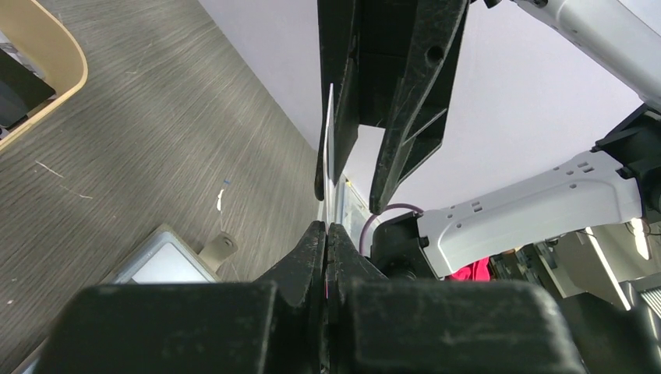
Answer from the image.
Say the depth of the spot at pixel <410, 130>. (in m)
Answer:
Around 0.180 m.
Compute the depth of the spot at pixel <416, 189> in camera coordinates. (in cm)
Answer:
The camera is 70.8 cm from the spot at pixel <416, 189>.
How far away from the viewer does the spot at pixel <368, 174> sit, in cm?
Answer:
70.4 cm.
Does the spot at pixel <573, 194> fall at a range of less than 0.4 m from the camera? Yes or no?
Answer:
yes
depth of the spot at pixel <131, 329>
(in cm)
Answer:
Estimated at 3.1 cm.
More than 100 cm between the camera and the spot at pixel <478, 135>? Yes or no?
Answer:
no
